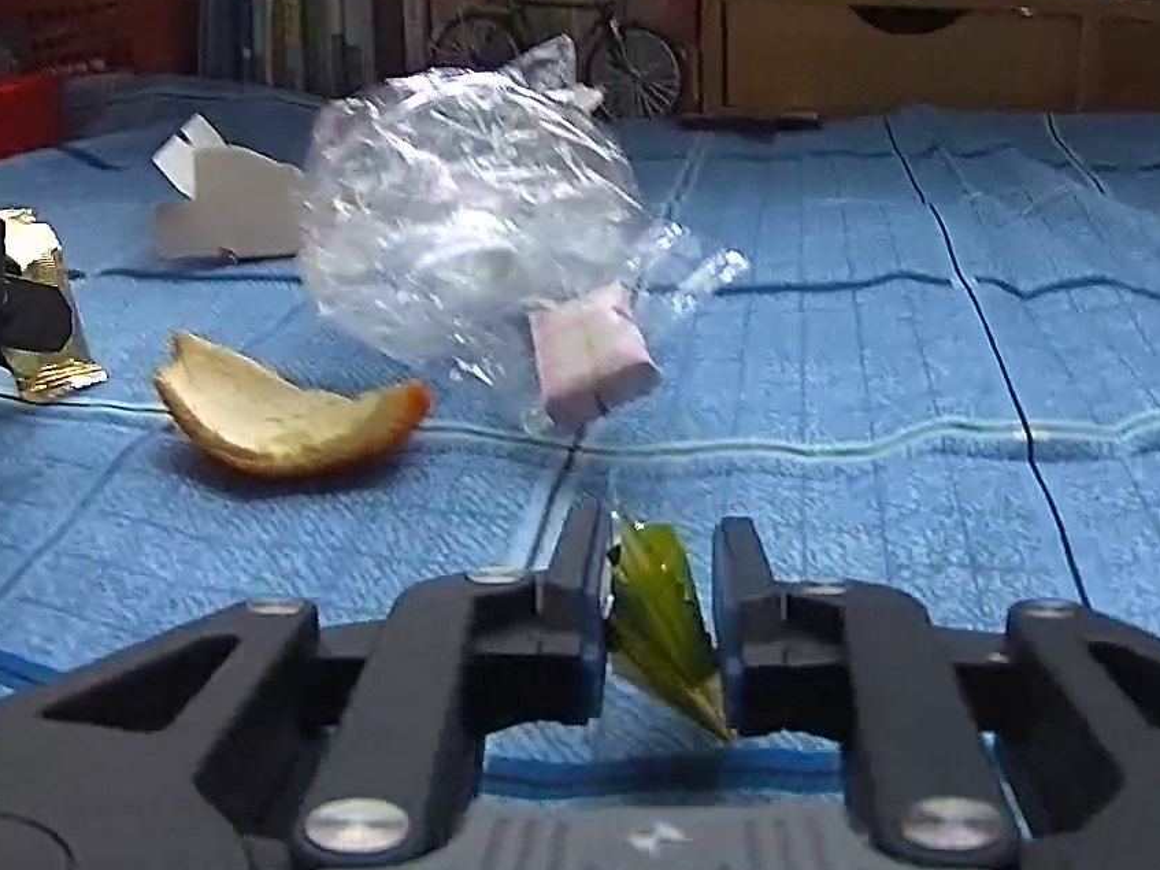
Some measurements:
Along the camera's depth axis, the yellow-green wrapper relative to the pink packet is closer.
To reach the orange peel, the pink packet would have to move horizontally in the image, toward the left.
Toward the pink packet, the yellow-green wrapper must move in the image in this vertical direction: up.
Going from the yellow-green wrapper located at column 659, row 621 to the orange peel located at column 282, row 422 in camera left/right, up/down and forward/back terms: 9cm to the left, 1cm up and 12cm forward.
